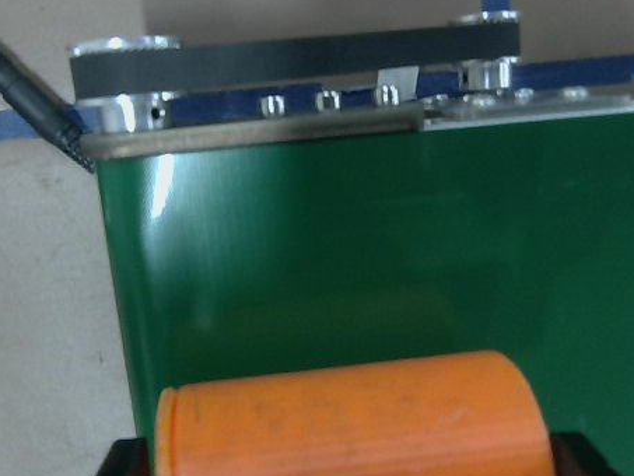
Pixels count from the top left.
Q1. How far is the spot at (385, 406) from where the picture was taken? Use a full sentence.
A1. In this image, the depth of the spot at (385, 406) is roughly 142 millimetres.

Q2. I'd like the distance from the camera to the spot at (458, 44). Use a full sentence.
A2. Measured from the camera, the spot at (458, 44) is 178 millimetres away.

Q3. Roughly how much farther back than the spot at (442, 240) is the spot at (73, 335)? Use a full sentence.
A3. The range offset of the spot at (73, 335) beyond the spot at (442, 240) is 66 millimetres.

